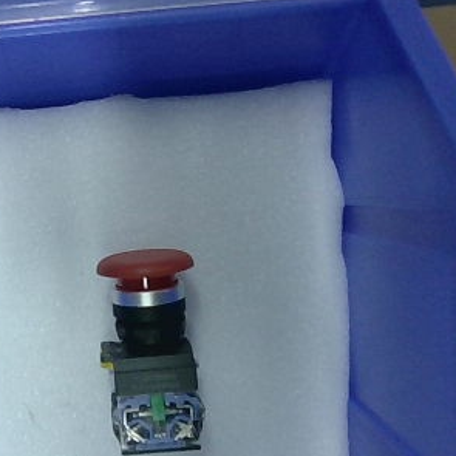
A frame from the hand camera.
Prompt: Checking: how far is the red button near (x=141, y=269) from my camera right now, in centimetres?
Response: about 26.7 centimetres

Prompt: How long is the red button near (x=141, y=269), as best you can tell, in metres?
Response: about 0.034 metres

